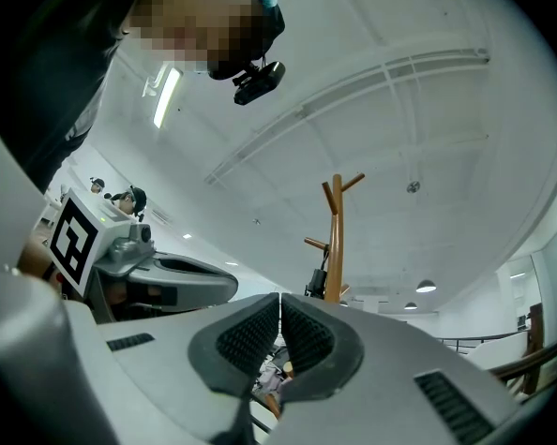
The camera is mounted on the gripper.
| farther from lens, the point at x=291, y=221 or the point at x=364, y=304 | point at x=364, y=304 |
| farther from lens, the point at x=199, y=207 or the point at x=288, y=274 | point at x=288, y=274 |
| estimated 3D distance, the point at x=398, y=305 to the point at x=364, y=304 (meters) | 1.5 |
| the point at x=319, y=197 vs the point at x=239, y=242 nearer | point at x=319, y=197 |
